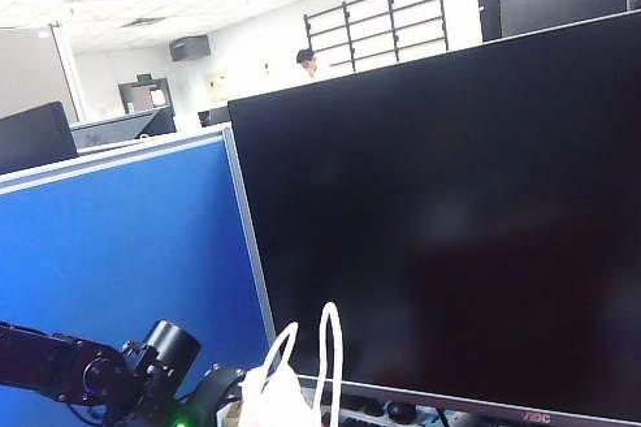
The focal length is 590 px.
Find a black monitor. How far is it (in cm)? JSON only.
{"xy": [475, 211], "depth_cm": 55.8}
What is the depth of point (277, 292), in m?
0.73
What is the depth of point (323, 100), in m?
0.61
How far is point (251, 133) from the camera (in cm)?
68.1
